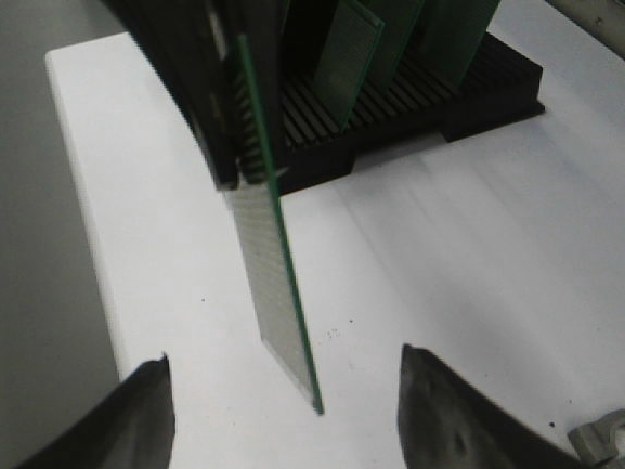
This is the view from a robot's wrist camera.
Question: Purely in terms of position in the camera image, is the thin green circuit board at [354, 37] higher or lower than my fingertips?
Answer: higher

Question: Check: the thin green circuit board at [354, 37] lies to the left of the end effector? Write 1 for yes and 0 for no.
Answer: 0

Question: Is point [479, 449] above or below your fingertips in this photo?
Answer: below

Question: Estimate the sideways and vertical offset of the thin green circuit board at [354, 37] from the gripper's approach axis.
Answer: right: 5.0 cm, then up: 7.7 cm

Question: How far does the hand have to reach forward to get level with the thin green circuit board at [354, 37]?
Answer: 30.0 cm

